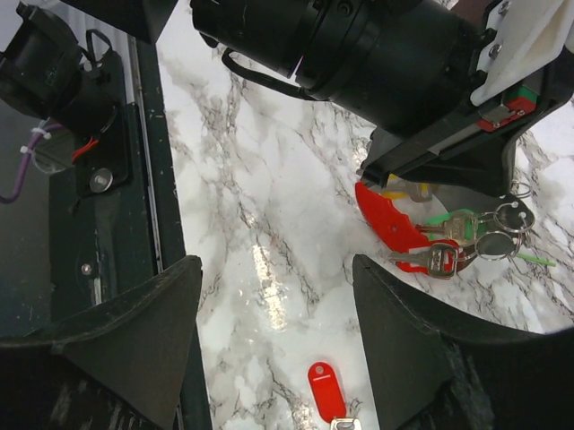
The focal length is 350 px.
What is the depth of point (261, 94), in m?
0.388
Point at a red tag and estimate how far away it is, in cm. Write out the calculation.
Location: (321, 375)
Edge pixels: (314, 395), (339, 387)
Size in pixels = √((339 - 314)² + (395 - 387)²) = 26 px
Actual size ≈ 2.1 cm
Distance = focal length · actual size / size in pixels = 350 · 2.1 / 26 = 28.3 cm
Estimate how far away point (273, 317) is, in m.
0.314
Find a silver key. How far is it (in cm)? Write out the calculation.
Location: (453, 228)
Edge pixels: (446, 237), (455, 211)
Size in pixels = √((455 - 446)² + (237 - 211)²) = 28 px
Actual size ≈ 2.0 cm
Distance = focal length · actual size / size in pixels = 350 · 2.0 / 28 = 25.0 cm
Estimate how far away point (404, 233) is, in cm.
27.1
